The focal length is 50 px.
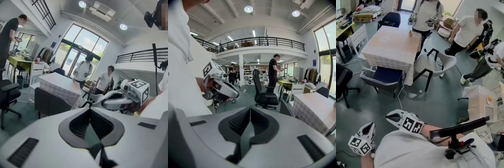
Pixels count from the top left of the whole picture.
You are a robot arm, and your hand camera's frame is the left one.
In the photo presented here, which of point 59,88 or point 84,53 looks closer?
point 59,88

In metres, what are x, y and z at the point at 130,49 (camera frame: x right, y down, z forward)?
(3.313, -2.488, 2.679)

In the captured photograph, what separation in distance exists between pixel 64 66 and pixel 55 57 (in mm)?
1028

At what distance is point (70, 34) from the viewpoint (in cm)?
333.4

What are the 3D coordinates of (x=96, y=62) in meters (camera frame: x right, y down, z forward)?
(1.020, -1.779, 4.147)

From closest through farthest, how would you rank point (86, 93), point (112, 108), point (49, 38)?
1. point (112, 108)
2. point (86, 93)
3. point (49, 38)

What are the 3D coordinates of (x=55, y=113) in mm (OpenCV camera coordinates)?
(-308, 316, 519)

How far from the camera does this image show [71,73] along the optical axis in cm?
418.0

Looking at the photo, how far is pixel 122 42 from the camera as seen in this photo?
10.628 feet

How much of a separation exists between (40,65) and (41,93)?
91.9 centimetres

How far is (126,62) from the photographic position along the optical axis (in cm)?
282.5

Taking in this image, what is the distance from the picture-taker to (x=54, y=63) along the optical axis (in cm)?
346.3

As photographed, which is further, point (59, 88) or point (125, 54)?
point (125, 54)

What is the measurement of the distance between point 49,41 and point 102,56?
4302mm

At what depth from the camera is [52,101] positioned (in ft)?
1.496

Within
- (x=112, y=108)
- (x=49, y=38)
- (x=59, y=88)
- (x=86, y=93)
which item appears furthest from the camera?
(x=49, y=38)

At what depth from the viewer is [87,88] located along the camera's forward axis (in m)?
3.458

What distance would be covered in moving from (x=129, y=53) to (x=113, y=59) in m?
1.415

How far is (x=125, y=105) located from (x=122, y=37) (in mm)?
5926

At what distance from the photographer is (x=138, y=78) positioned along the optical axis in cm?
291.1

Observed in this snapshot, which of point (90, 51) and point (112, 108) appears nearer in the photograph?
point (112, 108)

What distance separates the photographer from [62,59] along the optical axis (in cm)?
387.8

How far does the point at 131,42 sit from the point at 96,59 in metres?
3.253
